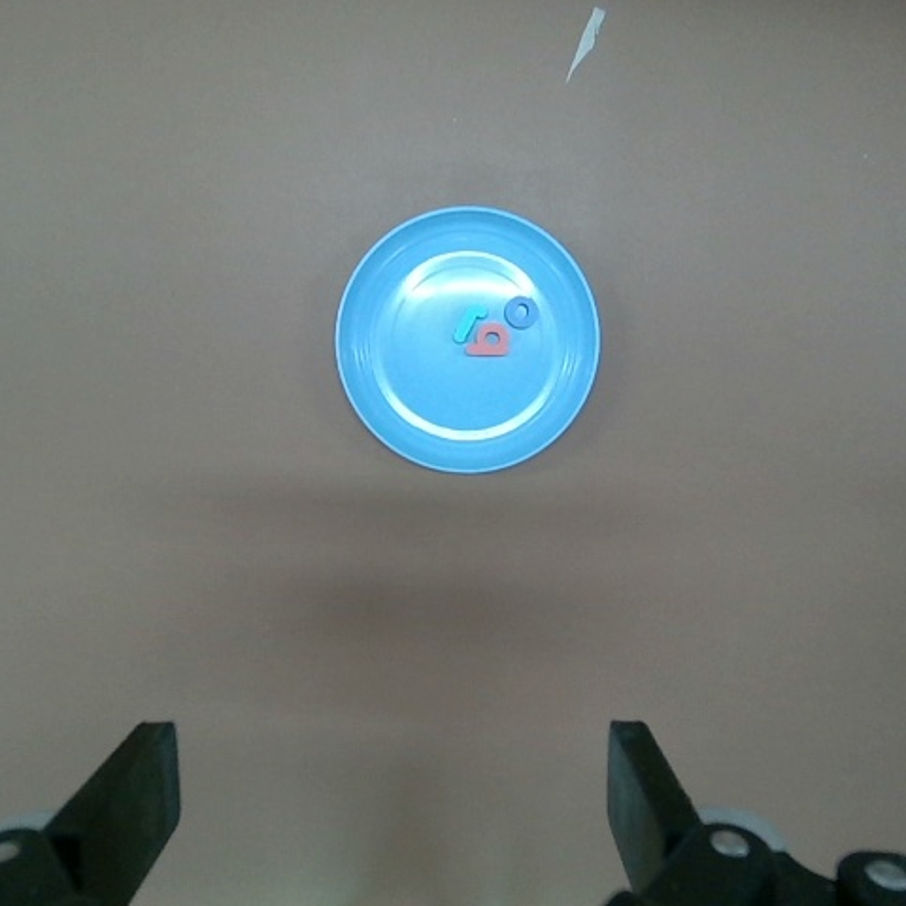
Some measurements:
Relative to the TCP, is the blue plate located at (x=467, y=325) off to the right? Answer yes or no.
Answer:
yes
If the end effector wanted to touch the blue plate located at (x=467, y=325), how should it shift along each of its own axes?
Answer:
right by 2.9 cm, up by 13.1 cm, forward by 41.3 cm
